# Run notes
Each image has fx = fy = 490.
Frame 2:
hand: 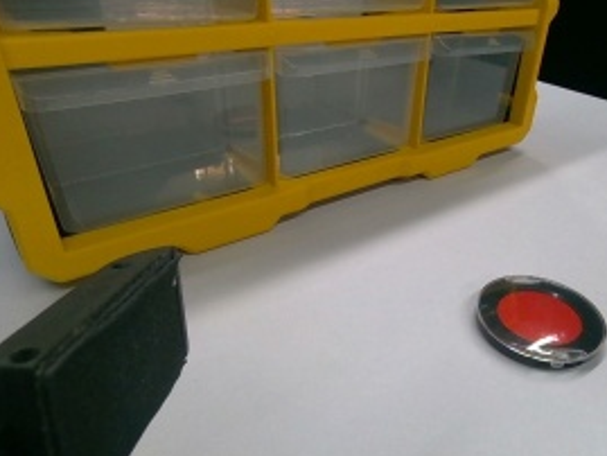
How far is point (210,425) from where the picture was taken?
~7.5 inches
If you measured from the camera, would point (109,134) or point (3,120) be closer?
point (3,120)
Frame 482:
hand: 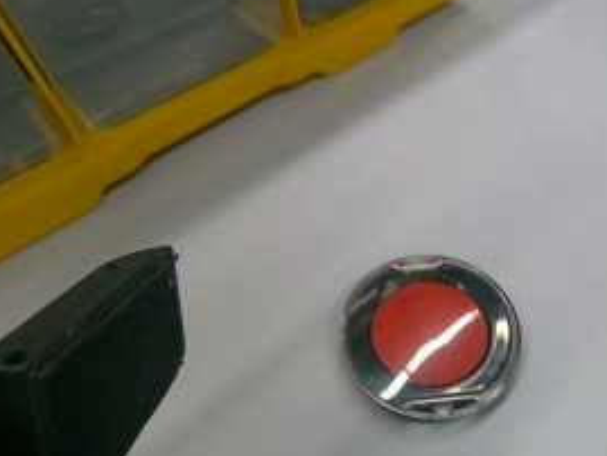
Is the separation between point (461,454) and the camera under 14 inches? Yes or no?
yes
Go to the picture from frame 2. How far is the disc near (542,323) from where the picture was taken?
~8.8 inches
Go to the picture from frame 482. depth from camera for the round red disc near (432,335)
~6.5 inches
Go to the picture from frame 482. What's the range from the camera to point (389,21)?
~11.2 inches
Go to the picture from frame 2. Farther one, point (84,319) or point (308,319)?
point (308,319)
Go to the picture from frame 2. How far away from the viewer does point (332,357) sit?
~8.6 inches
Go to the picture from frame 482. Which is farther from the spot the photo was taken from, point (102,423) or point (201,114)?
point (201,114)
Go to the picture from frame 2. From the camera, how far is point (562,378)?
~8.0 inches
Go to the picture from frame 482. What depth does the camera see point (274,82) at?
~10.4 inches
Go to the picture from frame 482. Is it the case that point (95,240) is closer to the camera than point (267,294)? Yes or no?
no
